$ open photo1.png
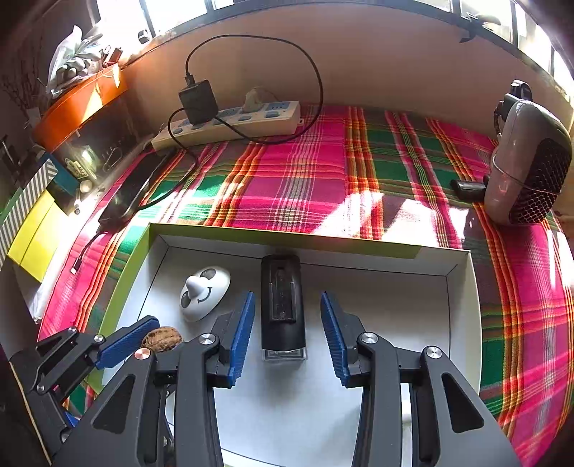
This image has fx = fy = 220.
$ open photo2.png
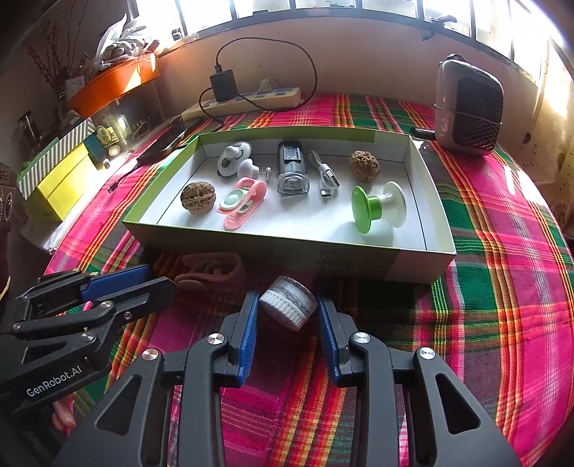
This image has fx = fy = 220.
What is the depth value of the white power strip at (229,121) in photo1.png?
27.9 cm
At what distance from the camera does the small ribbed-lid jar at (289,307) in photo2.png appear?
10.3 cm
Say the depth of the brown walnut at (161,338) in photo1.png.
11.5 cm
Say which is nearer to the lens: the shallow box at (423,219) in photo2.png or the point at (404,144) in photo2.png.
the shallow box at (423,219) in photo2.png
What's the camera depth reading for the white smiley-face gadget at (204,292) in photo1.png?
13.0 cm
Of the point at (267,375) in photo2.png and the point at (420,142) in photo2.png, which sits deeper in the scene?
the point at (420,142) in photo2.png
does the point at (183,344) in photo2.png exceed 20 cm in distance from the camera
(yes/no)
no
